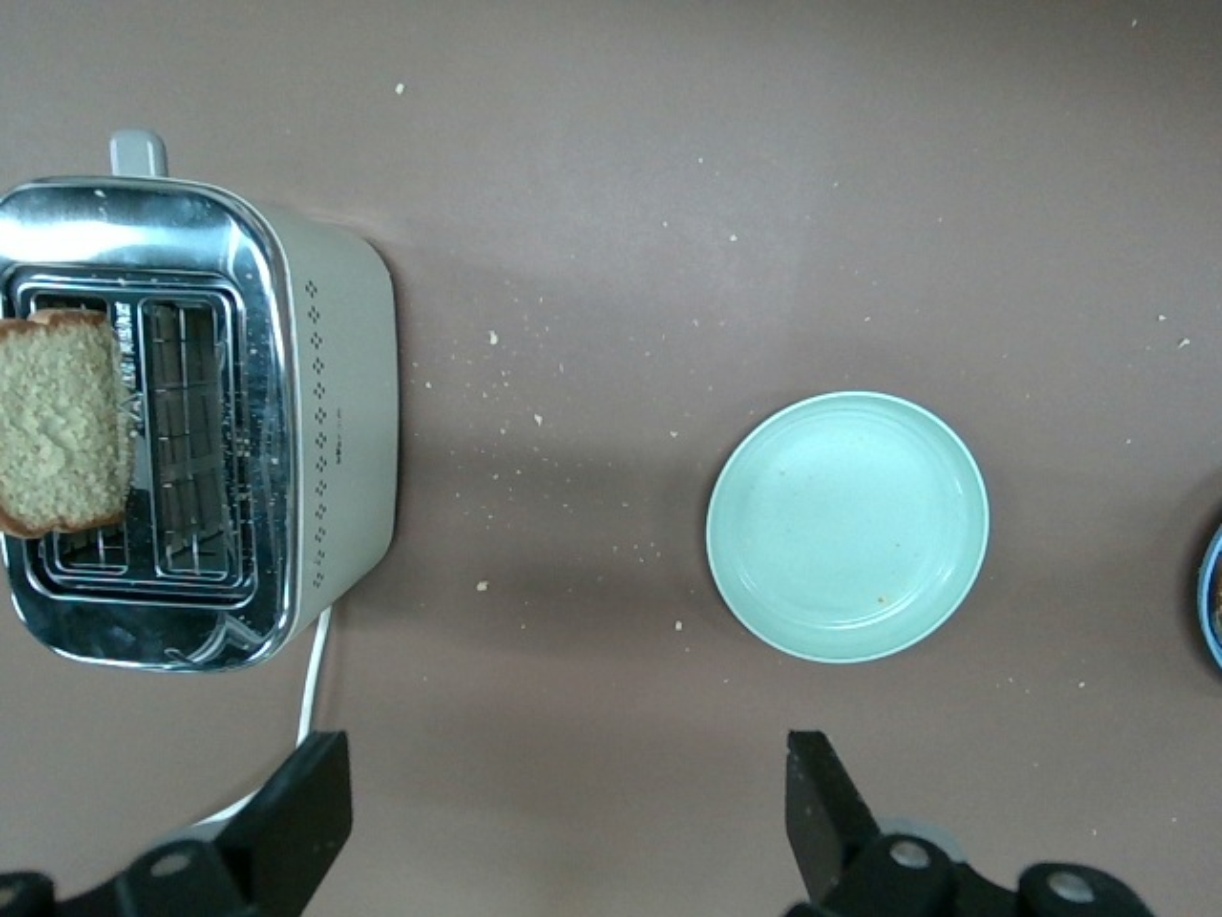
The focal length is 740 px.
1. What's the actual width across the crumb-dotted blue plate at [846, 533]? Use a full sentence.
The crumb-dotted blue plate at [846, 533] measures 0.199 metres across.
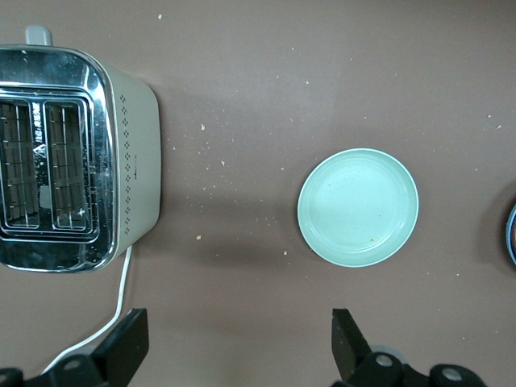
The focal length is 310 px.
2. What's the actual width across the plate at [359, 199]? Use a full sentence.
The plate at [359, 199] measures 0.199 metres across.
